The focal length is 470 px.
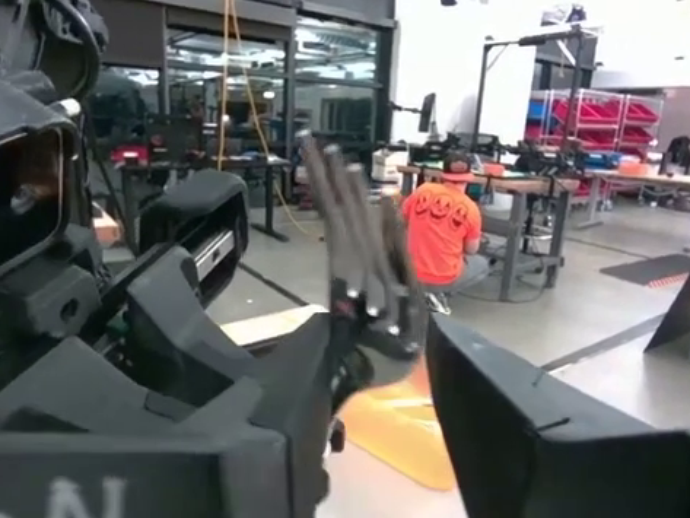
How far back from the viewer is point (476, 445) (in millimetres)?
78

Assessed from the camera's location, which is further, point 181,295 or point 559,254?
point 559,254

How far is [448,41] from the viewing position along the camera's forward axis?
16.488 feet

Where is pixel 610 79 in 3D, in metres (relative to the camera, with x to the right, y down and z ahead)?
(3.170, -2.141, 5.575)

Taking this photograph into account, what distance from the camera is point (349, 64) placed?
5278 mm

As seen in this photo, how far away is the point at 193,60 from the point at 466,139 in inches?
103.56

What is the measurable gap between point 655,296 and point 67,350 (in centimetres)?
400.2

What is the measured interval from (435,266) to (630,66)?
448.4 centimetres

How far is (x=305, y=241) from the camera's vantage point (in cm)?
439.0

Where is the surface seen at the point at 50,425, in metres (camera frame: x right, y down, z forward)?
(-0.069, 0.039, 0.111)

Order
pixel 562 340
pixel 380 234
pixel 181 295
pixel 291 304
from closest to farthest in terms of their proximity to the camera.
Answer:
pixel 380 234 < pixel 181 295 < pixel 562 340 < pixel 291 304

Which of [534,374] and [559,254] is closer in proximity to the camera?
[534,374]

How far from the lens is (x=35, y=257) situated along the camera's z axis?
14.1 centimetres

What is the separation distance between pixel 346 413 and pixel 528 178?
312.4 centimetres

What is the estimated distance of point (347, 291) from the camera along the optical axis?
10.8 centimetres

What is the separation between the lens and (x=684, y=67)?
16.480 ft

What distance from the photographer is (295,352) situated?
0.08 metres

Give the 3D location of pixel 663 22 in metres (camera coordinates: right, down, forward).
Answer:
(3.474, -2.579, 5.079)

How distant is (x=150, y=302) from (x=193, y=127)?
4.02 m

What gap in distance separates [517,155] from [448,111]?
4.931 feet

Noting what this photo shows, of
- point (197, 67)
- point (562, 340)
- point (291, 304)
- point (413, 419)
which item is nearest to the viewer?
point (413, 419)

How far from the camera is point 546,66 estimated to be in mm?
5334

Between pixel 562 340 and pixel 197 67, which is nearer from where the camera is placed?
pixel 562 340
